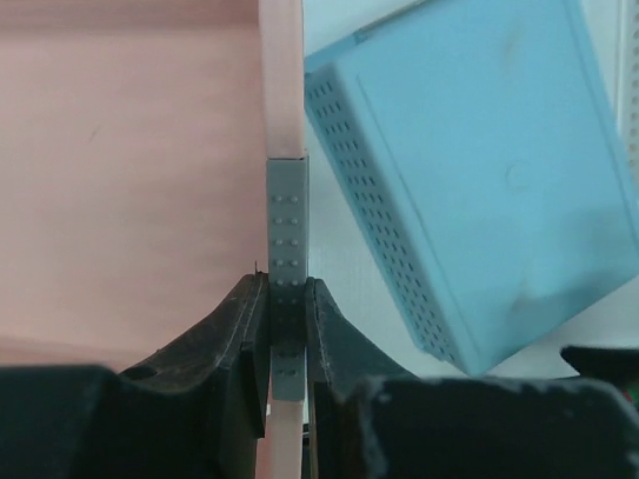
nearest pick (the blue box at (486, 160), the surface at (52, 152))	The surface at (52, 152)
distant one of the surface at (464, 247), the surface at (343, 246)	The surface at (343, 246)
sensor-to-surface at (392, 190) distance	32 centimetres
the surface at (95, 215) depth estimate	23 centimetres
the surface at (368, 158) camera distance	32 centimetres
